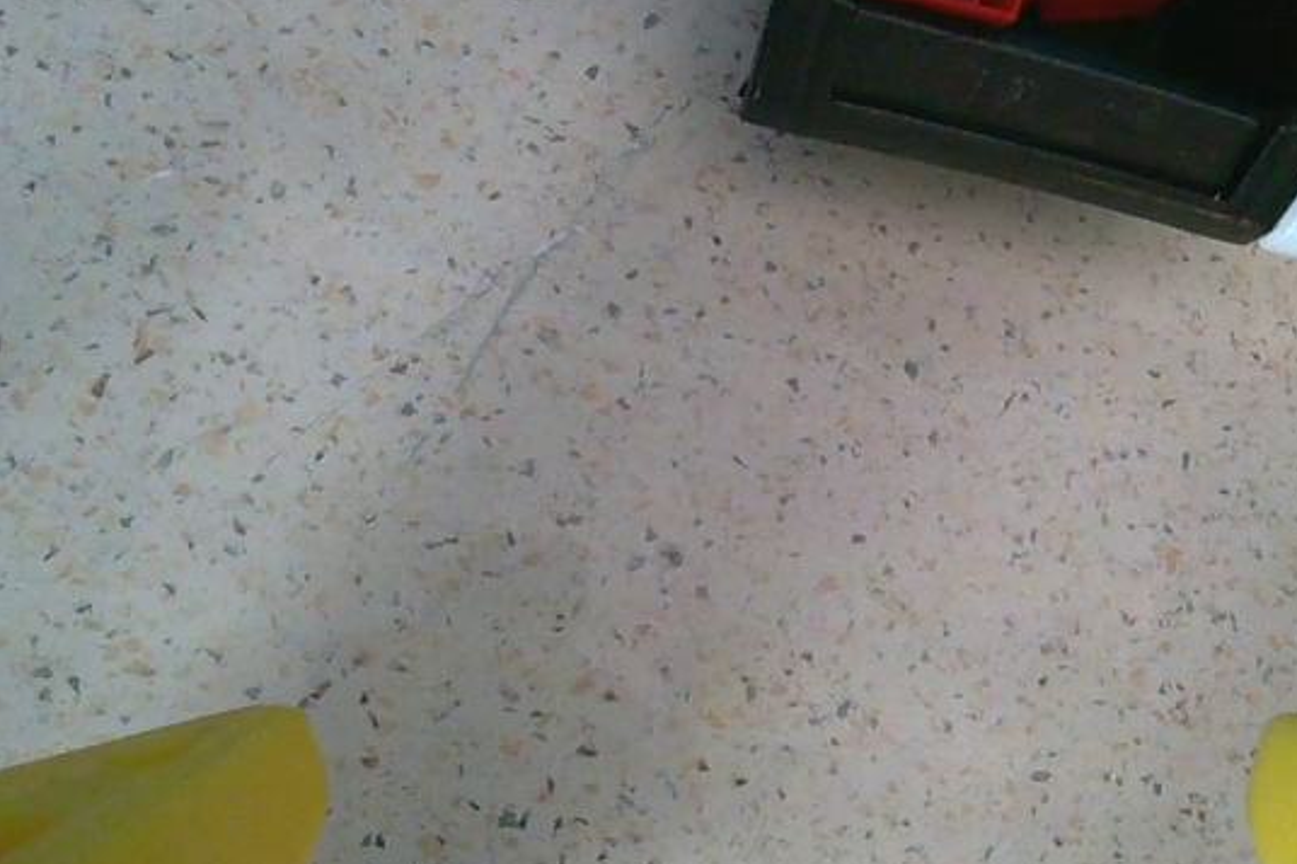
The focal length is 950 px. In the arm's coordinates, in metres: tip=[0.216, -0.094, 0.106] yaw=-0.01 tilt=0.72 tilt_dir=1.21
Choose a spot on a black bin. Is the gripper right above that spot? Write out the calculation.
Black bin: pixel (1010, 100)
Where the gripper would land: (639, 680)
Gap right in the image ≈ 0.063 m
Gap up in the image ≈ 0.113 m
Image right, in the arm's axes = (cos(yaw), sin(yaw)) = (cos(-0.01), sin(-0.01)) = (1.000, -0.010)
Image up, in the arm's axes = (-sin(yaw), cos(yaw)) = (0.010, 1.000)
Move = gap right × image right + gap up × image up = 0.063 × (1.000, -0.010) + 0.113 × (0.010, 1.000) = (0.064, 0.112) m
New position = tip + move = (0.216, -0.094) + (0.064, 0.112) = (0.280, 0.018) m
Length of the move = √(0.064² + 0.112²) = 0.129 m
Lined up (within 0.02 m)? 0.129 ≥ 0.02, so no
